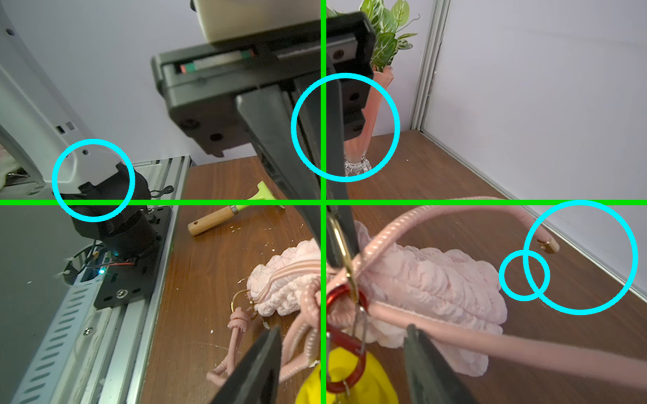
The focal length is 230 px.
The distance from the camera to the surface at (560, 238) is 46.3 centimetres.
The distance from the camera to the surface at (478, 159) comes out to 60.6 centimetres.
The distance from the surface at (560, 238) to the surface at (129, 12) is 99.5 centimetres.
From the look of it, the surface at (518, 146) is 50.5 centimetres from the camera.
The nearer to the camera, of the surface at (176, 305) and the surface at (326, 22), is the surface at (326, 22).
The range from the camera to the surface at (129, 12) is 50.3 centimetres.
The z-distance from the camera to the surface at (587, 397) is 27.1 centimetres.
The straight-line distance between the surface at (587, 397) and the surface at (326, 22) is 46.2 centimetres.
